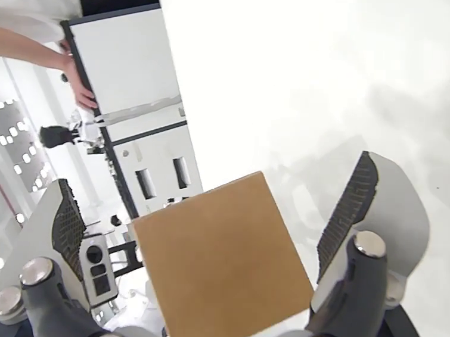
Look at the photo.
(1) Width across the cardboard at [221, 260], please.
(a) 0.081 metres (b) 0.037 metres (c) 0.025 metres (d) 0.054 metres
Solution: a
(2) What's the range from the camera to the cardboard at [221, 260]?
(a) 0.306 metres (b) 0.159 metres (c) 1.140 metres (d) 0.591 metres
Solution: b
